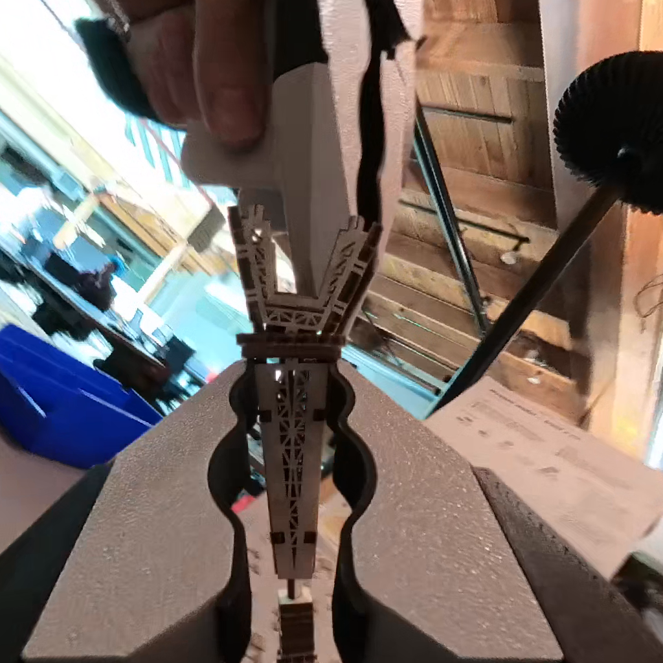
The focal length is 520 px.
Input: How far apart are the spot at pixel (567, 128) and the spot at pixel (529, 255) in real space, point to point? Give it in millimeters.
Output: 3798 millimeters
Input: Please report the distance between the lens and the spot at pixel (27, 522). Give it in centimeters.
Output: 46.1 centimeters
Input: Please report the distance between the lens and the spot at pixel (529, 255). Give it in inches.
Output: 193.8 inches
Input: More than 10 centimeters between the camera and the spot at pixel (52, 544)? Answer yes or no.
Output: no
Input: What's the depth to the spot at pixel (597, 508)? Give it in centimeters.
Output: 63.0 centimeters
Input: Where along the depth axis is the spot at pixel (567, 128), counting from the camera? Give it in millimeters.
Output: 1320 millimeters
